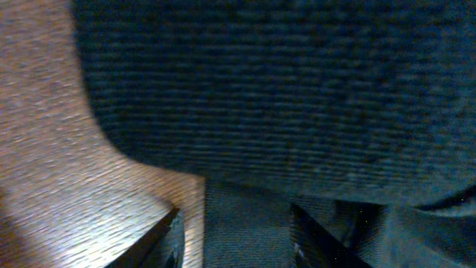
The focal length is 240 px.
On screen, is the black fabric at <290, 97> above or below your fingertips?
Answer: Above.
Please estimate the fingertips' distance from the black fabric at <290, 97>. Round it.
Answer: 5 centimetres.
